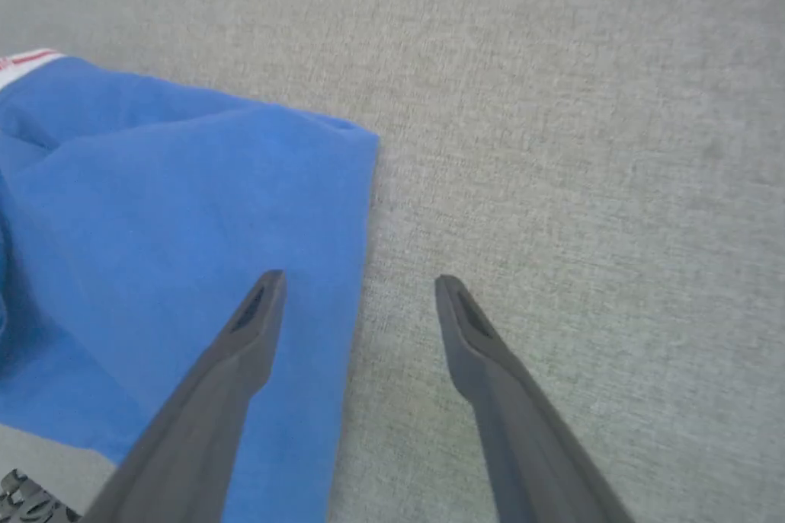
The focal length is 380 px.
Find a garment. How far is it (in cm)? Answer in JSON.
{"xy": [141, 189], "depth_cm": 14.4}
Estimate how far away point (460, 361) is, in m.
0.084
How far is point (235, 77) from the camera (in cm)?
18.2
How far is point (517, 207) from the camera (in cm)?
13.3
